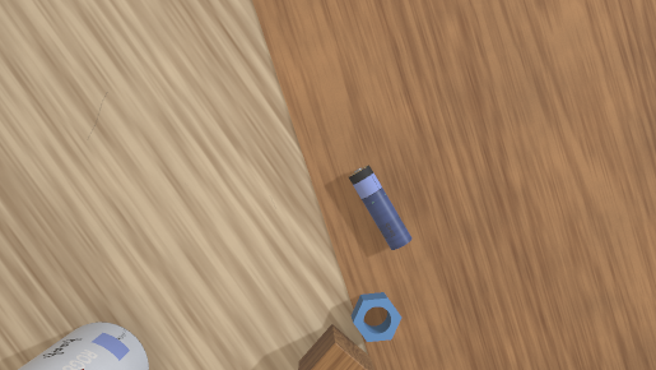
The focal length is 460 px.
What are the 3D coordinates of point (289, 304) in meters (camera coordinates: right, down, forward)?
(-0.031, 0.095, 0.361)

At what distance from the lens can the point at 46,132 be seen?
347 millimetres

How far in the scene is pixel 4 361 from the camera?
0.351 metres

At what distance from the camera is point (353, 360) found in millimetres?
323

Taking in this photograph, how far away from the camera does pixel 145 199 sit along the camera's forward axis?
35.3 centimetres

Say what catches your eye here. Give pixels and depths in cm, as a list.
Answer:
- battery [380, 207]: 34.3 cm
- nut [382, 328]: 35.4 cm

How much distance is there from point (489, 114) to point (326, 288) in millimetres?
186

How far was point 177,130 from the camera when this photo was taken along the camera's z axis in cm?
35.2

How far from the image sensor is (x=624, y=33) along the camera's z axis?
0.366 meters

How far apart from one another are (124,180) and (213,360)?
0.159 meters

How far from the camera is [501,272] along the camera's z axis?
36.7cm

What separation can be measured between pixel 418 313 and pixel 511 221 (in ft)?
0.336

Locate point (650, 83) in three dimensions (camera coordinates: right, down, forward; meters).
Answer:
(0.248, -0.078, 0.368)

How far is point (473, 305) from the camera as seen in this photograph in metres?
0.367

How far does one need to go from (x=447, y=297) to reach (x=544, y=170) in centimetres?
12.5
